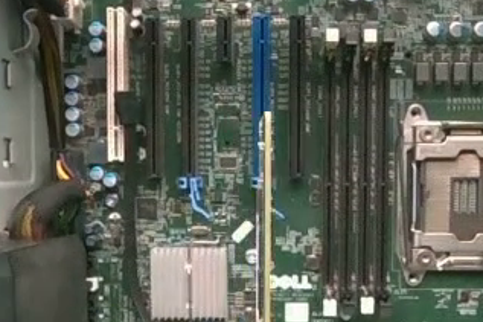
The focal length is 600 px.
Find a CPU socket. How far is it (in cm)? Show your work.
Pixel: (463, 171)
Opposite edges: (466, 122), (466, 270)
Apparent size = 270 - 122 = 148 px
True size ~ 8.4 cm
Depth = focal length * true size / apparent size = 600 * 8.4 / 148 = 34.1 cm
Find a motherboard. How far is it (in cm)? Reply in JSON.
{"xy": [441, 202], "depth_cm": 34.1}
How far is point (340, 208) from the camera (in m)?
0.344
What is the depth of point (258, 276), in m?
0.352
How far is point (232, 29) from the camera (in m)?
0.343
